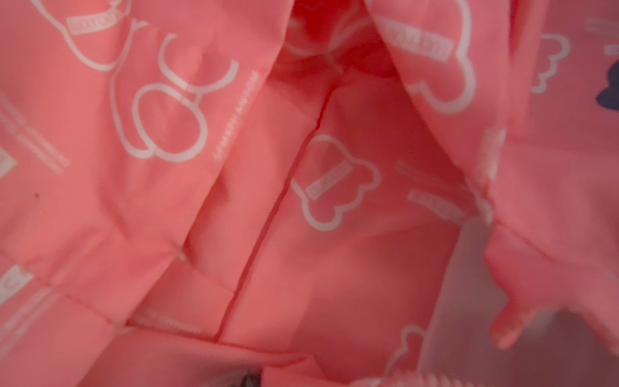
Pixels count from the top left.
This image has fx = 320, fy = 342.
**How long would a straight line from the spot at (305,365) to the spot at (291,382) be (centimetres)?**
Approx. 1.8 centimetres

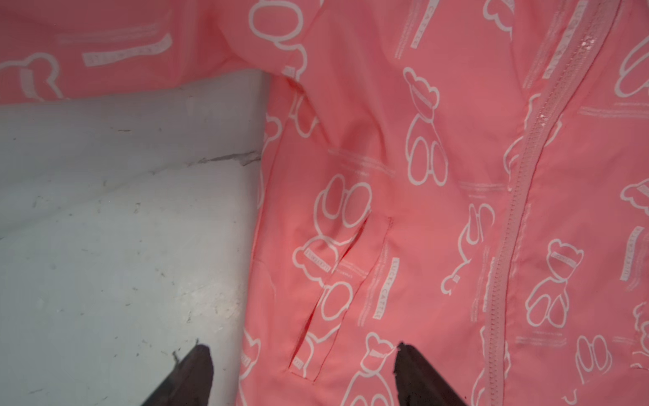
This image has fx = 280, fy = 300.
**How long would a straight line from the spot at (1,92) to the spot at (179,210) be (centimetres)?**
Approx. 9.1 centimetres

